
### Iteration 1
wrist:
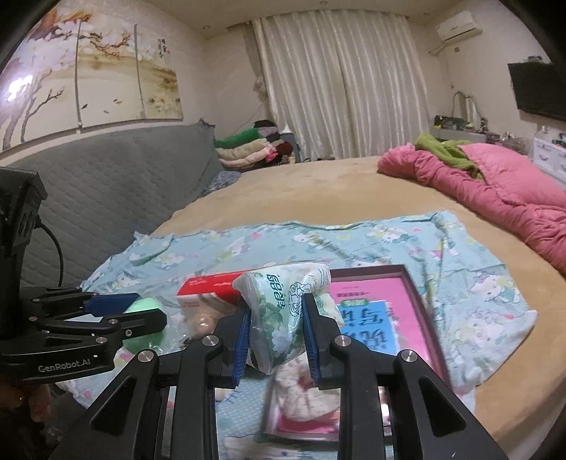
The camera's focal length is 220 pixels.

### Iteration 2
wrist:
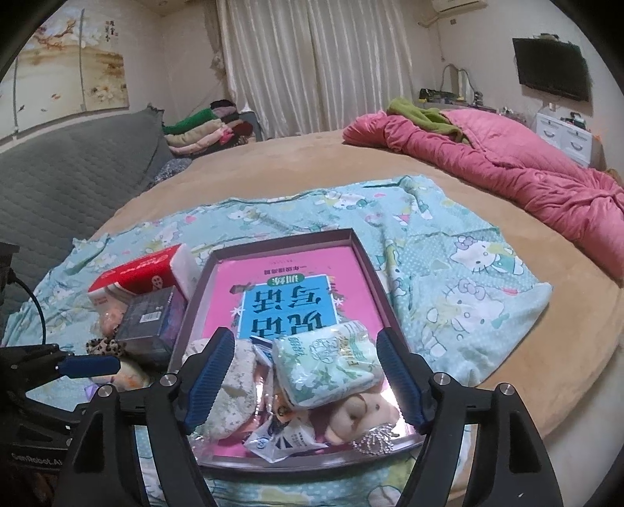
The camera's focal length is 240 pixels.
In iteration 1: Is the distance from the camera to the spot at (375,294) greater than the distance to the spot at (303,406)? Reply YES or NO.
YES.
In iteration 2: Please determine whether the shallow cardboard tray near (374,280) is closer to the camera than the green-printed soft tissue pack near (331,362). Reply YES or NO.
NO.
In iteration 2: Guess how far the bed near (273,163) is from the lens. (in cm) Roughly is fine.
It's roughly 93 centimetres from the lens.
